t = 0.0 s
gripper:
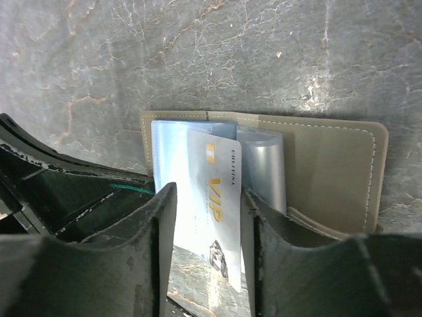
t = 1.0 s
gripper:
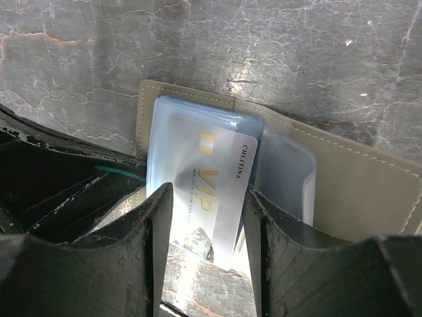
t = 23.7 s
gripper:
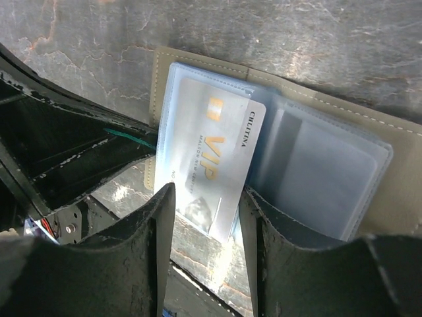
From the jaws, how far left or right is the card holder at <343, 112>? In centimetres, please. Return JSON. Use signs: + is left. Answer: {"left_cm": -6.4}
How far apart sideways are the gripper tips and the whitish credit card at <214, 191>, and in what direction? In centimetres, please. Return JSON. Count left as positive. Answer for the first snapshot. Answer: {"left_cm": -0.5}
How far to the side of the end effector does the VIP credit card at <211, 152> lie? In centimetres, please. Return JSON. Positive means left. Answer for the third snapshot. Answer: {"left_cm": -0.3}
